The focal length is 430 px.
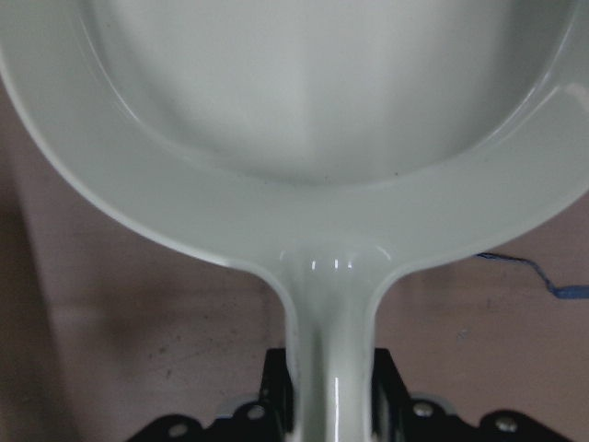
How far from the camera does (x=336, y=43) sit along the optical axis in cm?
17.8

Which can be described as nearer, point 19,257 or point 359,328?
point 359,328

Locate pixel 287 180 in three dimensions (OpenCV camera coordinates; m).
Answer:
(-0.004, -0.018, 0.193)

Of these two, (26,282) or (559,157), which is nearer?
(559,157)

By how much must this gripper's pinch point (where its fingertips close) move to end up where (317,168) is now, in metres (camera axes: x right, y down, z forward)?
(-0.003, -0.081, 0.031)

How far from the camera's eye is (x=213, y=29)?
177mm

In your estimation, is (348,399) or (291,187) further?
(291,187)

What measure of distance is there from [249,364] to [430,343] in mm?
130

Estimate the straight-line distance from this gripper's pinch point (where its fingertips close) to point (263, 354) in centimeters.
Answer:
15.6

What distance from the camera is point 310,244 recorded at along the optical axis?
157 mm

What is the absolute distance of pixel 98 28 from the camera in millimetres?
172

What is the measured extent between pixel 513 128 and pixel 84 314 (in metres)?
0.288

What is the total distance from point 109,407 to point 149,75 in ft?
0.847

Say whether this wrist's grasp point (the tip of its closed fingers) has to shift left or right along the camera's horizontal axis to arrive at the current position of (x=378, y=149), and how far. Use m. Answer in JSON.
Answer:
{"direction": "right", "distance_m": 0.024}

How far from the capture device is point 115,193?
0.144 meters

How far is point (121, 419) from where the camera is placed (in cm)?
32.4

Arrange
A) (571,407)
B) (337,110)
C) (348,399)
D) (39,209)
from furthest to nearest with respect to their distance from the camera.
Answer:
(571,407) → (39,209) → (337,110) → (348,399)

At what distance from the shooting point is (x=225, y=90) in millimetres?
183

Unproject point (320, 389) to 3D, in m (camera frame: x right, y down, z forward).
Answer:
(0.008, 0.054, 0.137)

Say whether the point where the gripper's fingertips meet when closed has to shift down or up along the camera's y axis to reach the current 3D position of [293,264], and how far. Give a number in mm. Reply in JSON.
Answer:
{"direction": "up", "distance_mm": 42}

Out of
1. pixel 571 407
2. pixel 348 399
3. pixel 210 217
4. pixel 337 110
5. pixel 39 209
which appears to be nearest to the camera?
pixel 348 399

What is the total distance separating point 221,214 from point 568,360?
284 mm

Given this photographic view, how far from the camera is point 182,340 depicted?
0.305 meters

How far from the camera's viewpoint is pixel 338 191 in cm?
19.0

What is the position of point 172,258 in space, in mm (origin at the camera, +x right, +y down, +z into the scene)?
(-83, 25, 288)

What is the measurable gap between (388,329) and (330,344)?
17.2 cm

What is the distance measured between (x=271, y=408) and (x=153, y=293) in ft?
0.662
